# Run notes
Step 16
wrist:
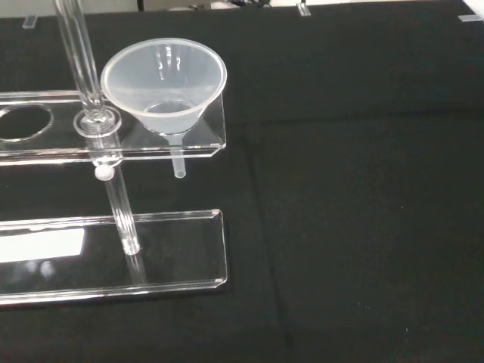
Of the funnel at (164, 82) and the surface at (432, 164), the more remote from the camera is the surface at (432, 164).
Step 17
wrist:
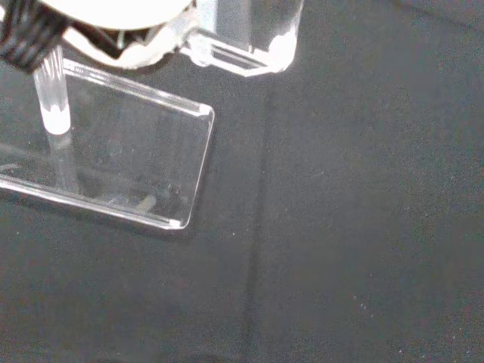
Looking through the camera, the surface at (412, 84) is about 0.423 metres away.
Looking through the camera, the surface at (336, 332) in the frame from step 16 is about 0.441 metres away.
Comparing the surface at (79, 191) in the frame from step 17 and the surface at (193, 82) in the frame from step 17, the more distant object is the surface at (193, 82) in the frame from step 17.
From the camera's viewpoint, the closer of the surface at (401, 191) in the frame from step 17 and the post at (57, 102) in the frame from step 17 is the post at (57, 102) in the frame from step 17.
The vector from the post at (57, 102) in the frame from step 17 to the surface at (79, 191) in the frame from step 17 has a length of 0.060 metres.
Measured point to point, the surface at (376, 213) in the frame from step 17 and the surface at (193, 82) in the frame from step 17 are 0.176 metres apart.
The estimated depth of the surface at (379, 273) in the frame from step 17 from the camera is 0.348 metres.
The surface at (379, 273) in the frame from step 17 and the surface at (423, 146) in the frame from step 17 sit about 0.124 metres from each other.
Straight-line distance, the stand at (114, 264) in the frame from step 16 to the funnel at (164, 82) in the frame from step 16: 0.212 metres.
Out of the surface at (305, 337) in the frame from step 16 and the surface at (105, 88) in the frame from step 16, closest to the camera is the surface at (105, 88) in the frame from step 16.
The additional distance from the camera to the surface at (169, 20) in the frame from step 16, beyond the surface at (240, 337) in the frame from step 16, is 0.401 metres.
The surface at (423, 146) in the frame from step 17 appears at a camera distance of 0.402 metres.
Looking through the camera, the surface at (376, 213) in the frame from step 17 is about 0.365 metres away.
